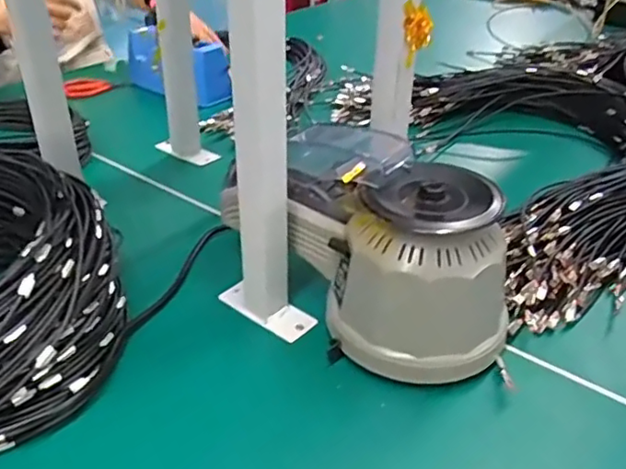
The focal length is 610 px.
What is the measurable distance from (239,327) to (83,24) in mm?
929

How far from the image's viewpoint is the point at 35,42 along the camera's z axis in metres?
0.656

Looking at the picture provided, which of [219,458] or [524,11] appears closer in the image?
[219,458]

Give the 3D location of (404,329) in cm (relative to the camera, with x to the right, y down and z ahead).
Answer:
(7.9, 8.2, 51.8)

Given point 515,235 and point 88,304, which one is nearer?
point 88,304

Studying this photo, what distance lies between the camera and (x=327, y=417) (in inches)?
19.03

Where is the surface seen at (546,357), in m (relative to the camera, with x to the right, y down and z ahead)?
(0.212, 0.112, 0.544)

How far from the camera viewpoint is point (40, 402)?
0.476m

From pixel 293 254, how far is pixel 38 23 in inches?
14.56

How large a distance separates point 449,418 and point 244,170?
0.256 m

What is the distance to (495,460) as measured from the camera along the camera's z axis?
0.433 metres

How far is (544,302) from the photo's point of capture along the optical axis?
0.598 meters

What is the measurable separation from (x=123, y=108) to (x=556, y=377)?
807 millimetres

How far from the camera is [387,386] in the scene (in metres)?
0.505

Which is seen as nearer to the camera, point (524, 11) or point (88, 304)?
point (88, 304)

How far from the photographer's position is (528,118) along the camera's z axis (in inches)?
41.00

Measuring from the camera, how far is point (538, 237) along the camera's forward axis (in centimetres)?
63.4

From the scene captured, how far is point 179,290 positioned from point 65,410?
0.156m

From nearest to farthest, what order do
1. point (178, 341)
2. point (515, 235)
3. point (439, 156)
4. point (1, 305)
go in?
point (1, 305) → point (178, 341) → point (515, 235) → point (439, 156)

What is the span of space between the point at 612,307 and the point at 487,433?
22.5 cm

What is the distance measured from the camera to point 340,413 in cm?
48.4

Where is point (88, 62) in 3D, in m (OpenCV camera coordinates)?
(-0.465, -0.358, 1.278)

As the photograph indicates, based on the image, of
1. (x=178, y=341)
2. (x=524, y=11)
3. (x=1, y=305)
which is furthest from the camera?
(x=524, y=11)
